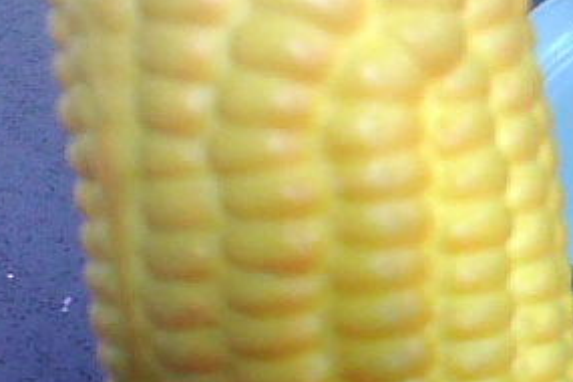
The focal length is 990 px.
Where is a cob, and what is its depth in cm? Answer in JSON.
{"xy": [334, 286], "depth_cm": 8.2}
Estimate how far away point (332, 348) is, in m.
0.08
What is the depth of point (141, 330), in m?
0.09
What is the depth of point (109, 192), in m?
0.09
